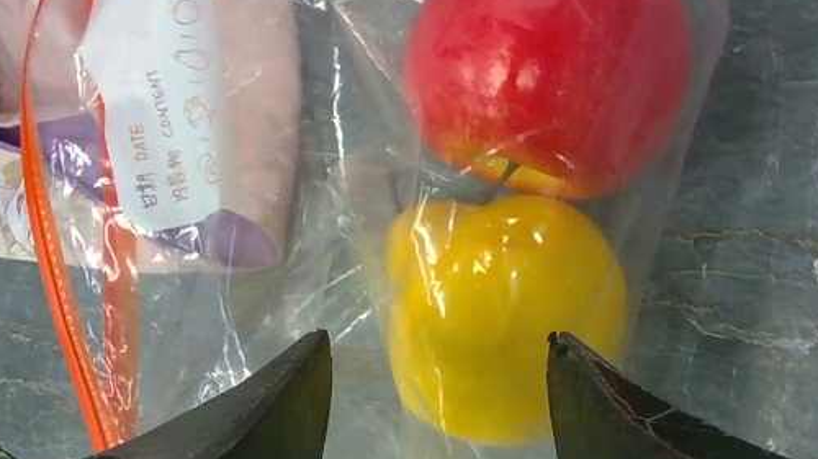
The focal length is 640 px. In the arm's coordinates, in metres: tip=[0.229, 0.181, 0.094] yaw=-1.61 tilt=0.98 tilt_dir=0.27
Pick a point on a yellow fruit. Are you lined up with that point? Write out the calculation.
Yellow fruit: pixel (504, 273)
Where the gripper would land, going straight down: (470, 333)
Gap right in the picture ≈ 0.009 m
Gap up in the picture ≈ 0.015 m
Picture right, in the arm's axes = (cos(yaw), sin(yaw)) = (cos(-1.61), sin(-1.61)) = (-0.039, -0.999)
Picture up, in the arm's axes = (-sin(yaw), cos(yaw)) = (0.999, -0.039)
Move = gap right · picture right + gap up · picture up = 0.009 · (-0.039, -0.999) + 0.015 · (0.999, -0.039) = (0.015, -0.010) m
Goal = tip + move = (0.229, 0.181) + (0.015, -0.010) = (0.244, 0.171) m
Distance to move = √(0.015² + (-0.010)²) = 0.018 m
Lined up (within 0.02 m)? 0.018 < 0.02, so yes
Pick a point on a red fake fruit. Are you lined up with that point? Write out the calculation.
Red fake fruit: pixel (548, 57)
Where the gripper would land, going straight down: (470, 333)
Gap right in the picture ≈ 0.023 m
Gap up in the picture ≈ 0.067 m
Picture right, in the arm's axes = (cos(yaw), sin(yaw)) = (cos(-1.61), sin(-1.61)) = (-0.039, -0.999)
Picture up, in the arm's axes = (-sin(yaw), cos(yaw)) = (0.999, -0.039)
Move = gap right · picture right + gap up · picture up = 0.023 · (-0.039, -0.999) + 0.067 · (0.999, -0.039) = (0.066, -0.026) m
Goal = tip + move = (0.229, 0.181) + (0.066, -0.026) = (0.295, 0.155) m
Distance to move = √(0.066² + (-0.026)²) = 0.071 m
Lined up (within 0.02 m)? 0.071 ≥ 0.02, so no
